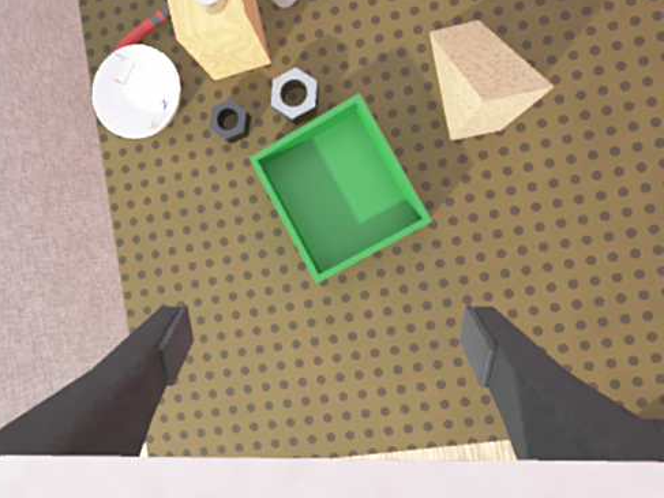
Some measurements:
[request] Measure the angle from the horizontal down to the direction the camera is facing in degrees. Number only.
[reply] 85
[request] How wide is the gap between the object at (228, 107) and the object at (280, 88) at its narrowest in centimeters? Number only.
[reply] 2.4
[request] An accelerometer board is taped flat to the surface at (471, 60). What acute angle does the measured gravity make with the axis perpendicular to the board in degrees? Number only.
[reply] 44
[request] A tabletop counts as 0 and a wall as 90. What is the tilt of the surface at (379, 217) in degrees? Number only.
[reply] 0
